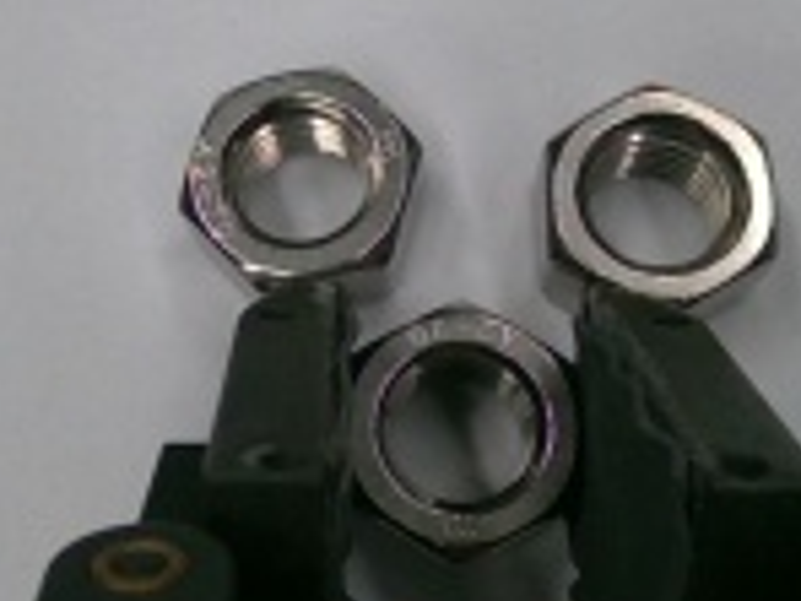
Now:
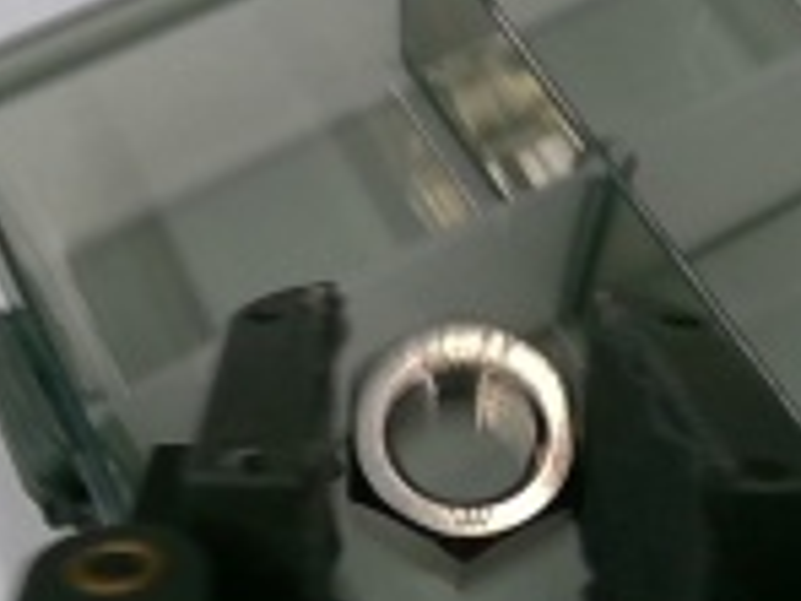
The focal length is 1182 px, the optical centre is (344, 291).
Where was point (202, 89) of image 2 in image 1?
out of view
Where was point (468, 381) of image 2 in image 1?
moved
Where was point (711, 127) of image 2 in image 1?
out of view
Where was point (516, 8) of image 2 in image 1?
out of view
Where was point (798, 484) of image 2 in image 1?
on the gripper
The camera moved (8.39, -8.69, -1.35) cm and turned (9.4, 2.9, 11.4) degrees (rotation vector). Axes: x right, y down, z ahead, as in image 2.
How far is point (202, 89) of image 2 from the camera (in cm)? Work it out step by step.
In image 1: out of view, so can't triangulate
Depth by eye ≈ 16.2 cm
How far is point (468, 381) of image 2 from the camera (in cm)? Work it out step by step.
In image 1: it moved, so can't triangulate
Depth by eye ≈ 9.0 cm
